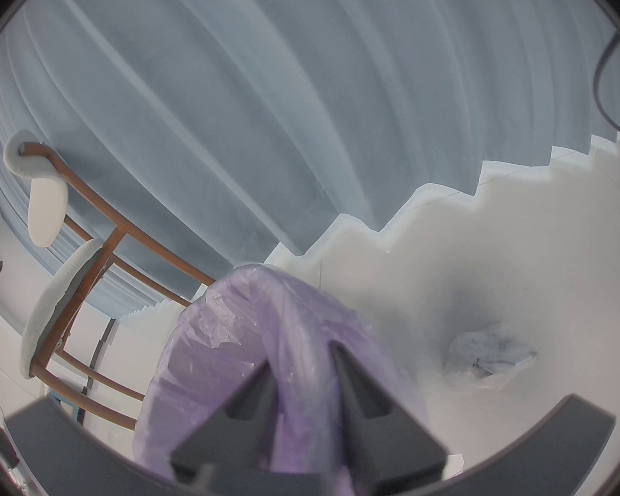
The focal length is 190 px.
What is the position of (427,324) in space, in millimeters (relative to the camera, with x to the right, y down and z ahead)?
(183, 118, 253)

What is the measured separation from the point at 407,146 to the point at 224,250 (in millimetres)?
491

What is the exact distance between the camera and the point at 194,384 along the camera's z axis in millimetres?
148

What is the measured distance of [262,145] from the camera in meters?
0.331

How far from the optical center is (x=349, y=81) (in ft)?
0.739

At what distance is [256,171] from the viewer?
1.123 feet

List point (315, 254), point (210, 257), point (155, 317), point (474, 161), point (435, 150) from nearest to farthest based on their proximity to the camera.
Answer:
point (474, 161) → point (435, 150) → point (315, 254) → point (210, 257) → point (155, 317)

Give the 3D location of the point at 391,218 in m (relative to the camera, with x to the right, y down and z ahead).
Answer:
(0.186, -0.067, 0.408)

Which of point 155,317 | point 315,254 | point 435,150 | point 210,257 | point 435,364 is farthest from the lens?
point 155,317

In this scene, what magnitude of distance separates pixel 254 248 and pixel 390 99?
0.474 m

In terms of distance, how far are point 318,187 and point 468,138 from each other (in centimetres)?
31.5

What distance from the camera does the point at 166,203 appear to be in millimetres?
363

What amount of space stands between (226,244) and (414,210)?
1.550ft

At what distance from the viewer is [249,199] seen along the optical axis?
35.4 centimetres

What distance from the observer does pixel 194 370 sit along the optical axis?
15.3 cm

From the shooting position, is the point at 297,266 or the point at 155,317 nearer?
the point at 297,266

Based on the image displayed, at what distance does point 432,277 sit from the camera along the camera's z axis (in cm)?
29.3

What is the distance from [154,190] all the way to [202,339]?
371 mm

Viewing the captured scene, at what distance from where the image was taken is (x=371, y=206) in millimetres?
337

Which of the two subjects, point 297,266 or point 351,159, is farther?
point 297,266

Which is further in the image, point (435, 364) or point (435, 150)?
point (435, 150)

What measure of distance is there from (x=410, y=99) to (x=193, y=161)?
467 millimetres

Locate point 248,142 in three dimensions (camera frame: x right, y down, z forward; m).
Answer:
(-0.114, -0.195, 0.316)
